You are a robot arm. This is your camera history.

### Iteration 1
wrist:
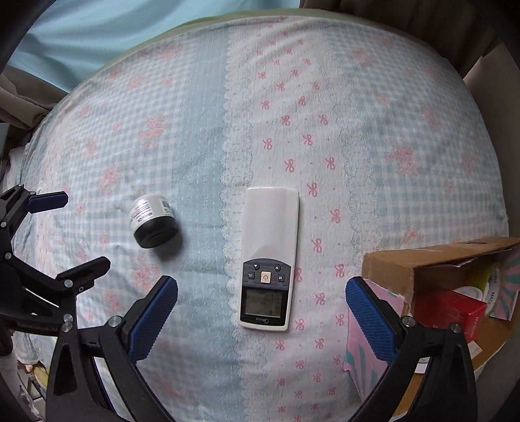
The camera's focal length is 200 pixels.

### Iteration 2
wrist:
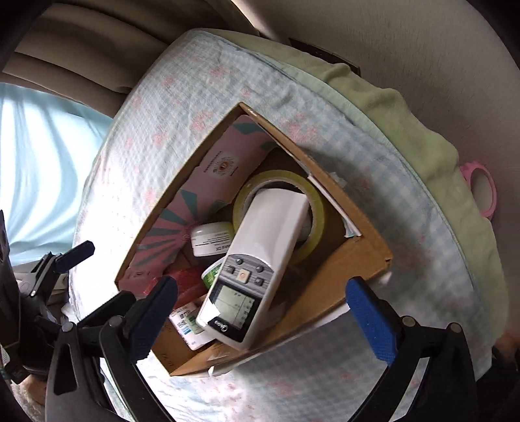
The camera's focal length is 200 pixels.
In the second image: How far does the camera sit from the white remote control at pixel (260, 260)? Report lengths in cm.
About 16.7 centimeters.

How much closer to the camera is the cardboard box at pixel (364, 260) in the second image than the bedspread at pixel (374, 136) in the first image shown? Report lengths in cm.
7.5 centimeters.

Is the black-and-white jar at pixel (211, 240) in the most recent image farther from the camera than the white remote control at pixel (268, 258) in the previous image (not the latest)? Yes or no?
Yes.

